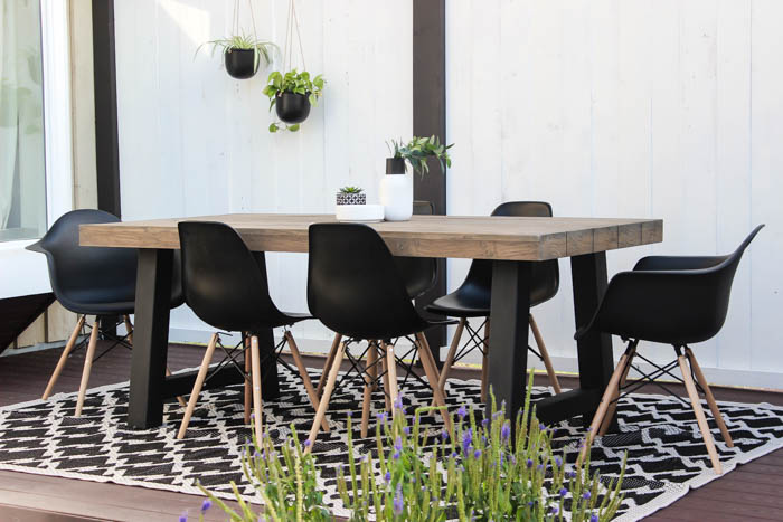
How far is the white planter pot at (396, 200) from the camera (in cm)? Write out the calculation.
Endpoints: (396, 174), (396, 221)
Actual span ≈ 18.6 cm
Apparent span = 221 - 174 = 47 px
Focal length ≈ 990 px
Distance from the camera = focal length * actual span / apparent span = 990 * 18.6 / 47 = 391.8 cm
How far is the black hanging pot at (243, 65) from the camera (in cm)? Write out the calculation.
Endpoints: (224, 63), (258, 63)
Actual span ≈ 19.8 cm
Apparent span = 258 - 224 = 34 px
Distance from the camera = focal length * actual span / apparent span = 990 * 19.8 / 34 = 576.5 cm
